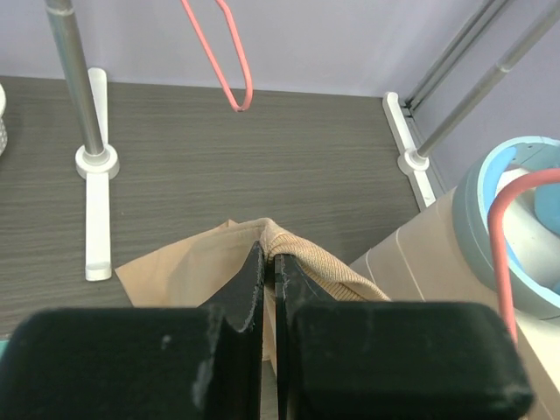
Comparing how far the point at <17, 157> and the point at <321, 318> are from the camera, the farther is the point at <17, 157>.
From the viewpoint of this photo, the point at <374, 253> is 47.6 cm away.
From the look of it, the point at <220, 179> is 57.4 cm from the camera.
Relative to the camera, the point at <418, 233> sits at a depth of 38.9 cm.
